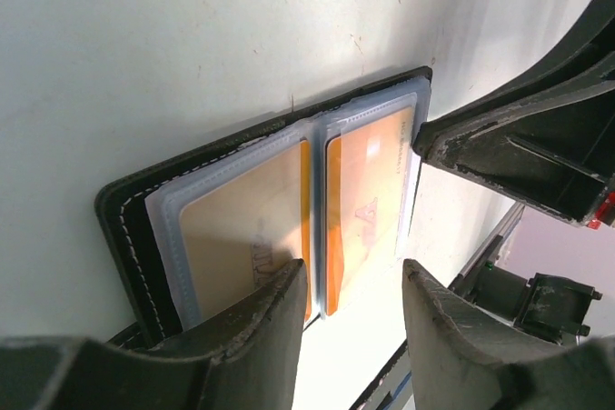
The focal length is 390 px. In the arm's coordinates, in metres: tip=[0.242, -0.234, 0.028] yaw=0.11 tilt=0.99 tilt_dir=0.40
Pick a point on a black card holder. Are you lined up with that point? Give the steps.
Black card holder: pixel (120, 202)
Spot straight below the gripper: (319, 250)
Gap right in the picture ≈ -0.060 m
Gap up in the picture ≈ 0.057 m
Picture right, in the arm's axes = (cos(yaw), sin(yaw)) = (cos(0.11), sin(0.11)) = (0.994, 0.110)
Picture up, in the arm's axes = (-sin(yaw), cos(yaw)) = (-0.110, 0.994)
Move = gap right × picture right + gap up × picture up = -0.060 × (0.994, 0.110) + 0.057 × (-0.110, 0.994) = (-0.066, 0.050) m
New position = tip + move = (0.242, -0.234) + (-0.066, 0.050) = (0.176, -0.184) m
Distance to move = √((-0.066)² + 0.050²) = 0.083 m
Lined up (within 0.02 m)? 0.083 ≥ 0.02, so no
